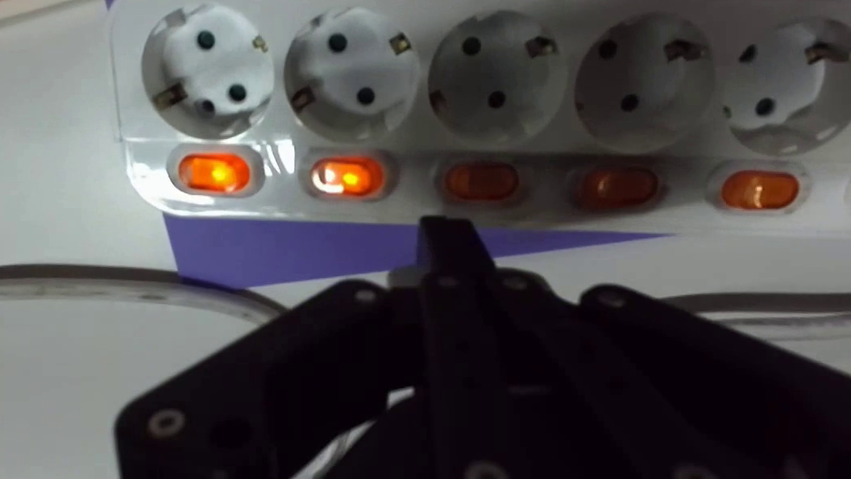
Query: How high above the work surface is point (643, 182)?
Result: It's 3.8 centimeters up.
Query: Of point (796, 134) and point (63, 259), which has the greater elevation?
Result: It's point (796, 134).
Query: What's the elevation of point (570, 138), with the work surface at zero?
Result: Its height is 3.8 centimeters.
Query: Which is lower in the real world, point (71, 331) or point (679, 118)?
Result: Point (71, 331) is lower.
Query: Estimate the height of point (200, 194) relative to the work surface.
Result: It's 3.6 centimeters up.
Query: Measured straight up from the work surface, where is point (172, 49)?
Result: It's 2.2 centimeters up.
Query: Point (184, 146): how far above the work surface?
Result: Its height is 3.6 centimeters.
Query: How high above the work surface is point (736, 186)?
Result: Its height is 3.8 centimeters.
